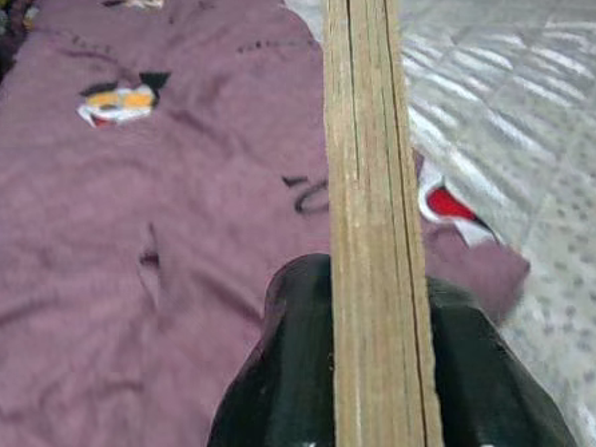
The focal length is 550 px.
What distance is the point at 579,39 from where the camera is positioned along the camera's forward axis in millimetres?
702

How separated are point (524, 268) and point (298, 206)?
0.16 metres

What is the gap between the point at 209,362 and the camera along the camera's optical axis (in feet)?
0.78

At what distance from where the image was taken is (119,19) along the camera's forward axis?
3.077 ft

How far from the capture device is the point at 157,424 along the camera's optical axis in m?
0.21

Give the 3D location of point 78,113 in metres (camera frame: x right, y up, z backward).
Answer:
(-0.253, 0.126, -0.651)

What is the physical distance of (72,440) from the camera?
0.799ft

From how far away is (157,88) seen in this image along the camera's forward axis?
0.67 metres

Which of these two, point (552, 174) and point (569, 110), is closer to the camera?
point (552, 174)

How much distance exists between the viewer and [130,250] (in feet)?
1.26

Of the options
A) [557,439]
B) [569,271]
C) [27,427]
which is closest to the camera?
[557,439]

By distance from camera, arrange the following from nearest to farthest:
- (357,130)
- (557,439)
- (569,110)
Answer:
(557,439) < (357,130) < (569,110)

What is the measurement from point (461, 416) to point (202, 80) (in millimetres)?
639

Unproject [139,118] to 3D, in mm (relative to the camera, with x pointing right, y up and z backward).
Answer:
(-173, 114, -612)

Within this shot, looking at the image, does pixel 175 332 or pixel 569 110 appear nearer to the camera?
pixel 175 332

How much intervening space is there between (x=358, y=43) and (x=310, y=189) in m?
0.33

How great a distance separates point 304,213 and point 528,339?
17.0cm

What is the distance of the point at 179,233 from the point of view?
0.31m

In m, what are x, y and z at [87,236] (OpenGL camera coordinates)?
(-0.156, -0.010, -0.413)

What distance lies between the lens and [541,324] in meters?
0.31

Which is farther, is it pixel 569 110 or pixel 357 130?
pixel 569 110

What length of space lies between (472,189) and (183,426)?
0.32m

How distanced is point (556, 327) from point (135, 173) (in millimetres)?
358
